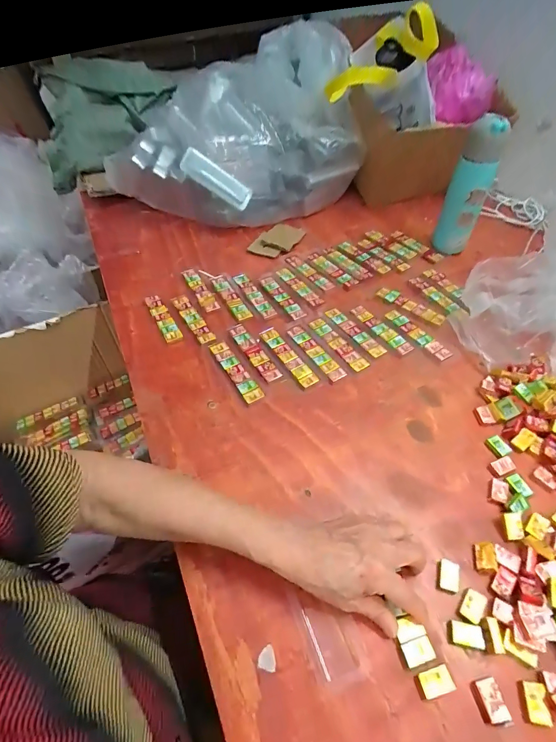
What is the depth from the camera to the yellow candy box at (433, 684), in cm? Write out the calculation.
Edge pixels: (419, 689), (451, 676)
True size parallel to the image plane ≈ 2.9 cm
Size in pixels = √((451 − 419)² + (689 − 676)²) = 35 px
Focal length ≈ 360 px
Depth = focal length × true size / size in pixels = 360 × 2.9 / 35 = 29.8 cm
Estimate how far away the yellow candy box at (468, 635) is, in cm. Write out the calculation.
Edge pixels: (450, 633), (485, 641)
True size parallel to the image plane ≈ 3.1 cm
Size in pixels = √((485 − 450)² + (641 − 633)²) = 36 px
Depth = focal length × true size / size in pixels = 360 × 3.1 / 36 = 31.0 cm
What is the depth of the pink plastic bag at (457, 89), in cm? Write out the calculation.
Edge pixels: (459, 43), (459, 124)
True size parallel to the image plane ≈ 16.9 cm
Size in pixels = 124 − 43 = 81 px
Depth = focal length × true size / size in pixels = 360 × 16.9 / 81 = 75.1 cm
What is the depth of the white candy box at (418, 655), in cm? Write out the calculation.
Edge pixels: (403, 658), (432, 646)
True size parallel to the image plane ≈ 2.7 cm
Size in pixels = √((432 − 403)² + (658 − 646)²) = 31 px
Depth = focal length × true size / size in pixels = 360 × 2.7 / 31 = 31.4 cm
